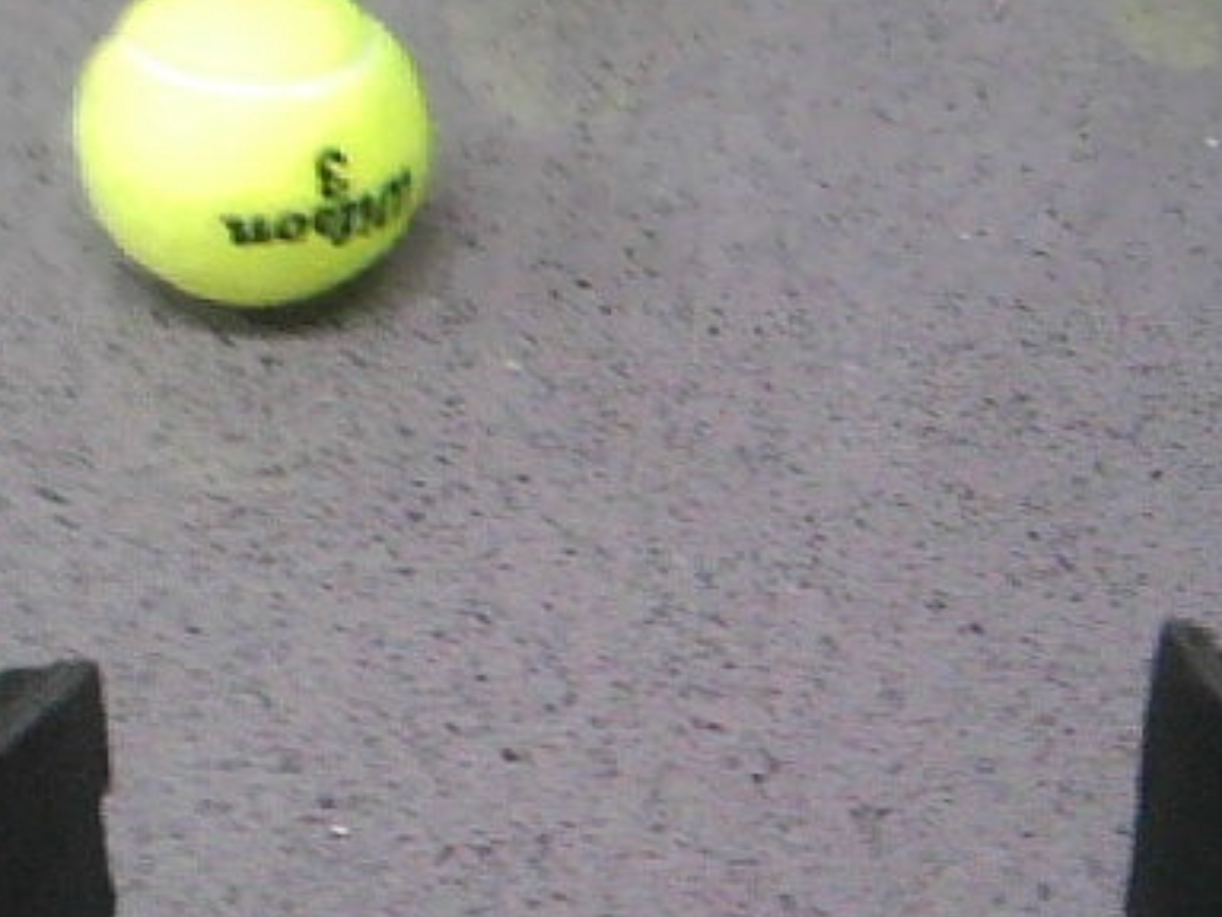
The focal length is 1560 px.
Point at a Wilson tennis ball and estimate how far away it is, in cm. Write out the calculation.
Pixel: (252, 141)
Opposite edges: (74, 136), (428, 136)
Span in pixels = 428 − 74 = 354 px
Physical span ≈ 6.6 cm
Distance from the camera = focal length × physical span / span in pixels = 1560 × 6.6 / 354 = 29.1 cm
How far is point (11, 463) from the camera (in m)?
0.297
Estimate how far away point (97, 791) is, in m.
0.099
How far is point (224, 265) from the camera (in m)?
0.298
